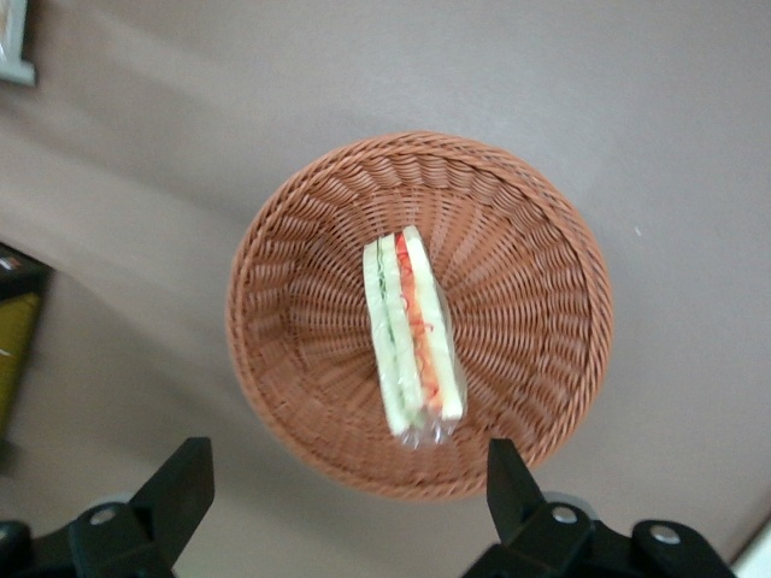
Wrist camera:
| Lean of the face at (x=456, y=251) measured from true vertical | 78° |
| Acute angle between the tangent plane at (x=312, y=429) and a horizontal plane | 57° |
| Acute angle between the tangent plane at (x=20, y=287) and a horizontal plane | 87° |
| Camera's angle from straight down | 14° |
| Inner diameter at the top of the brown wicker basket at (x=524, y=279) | 27.5 centimeters |
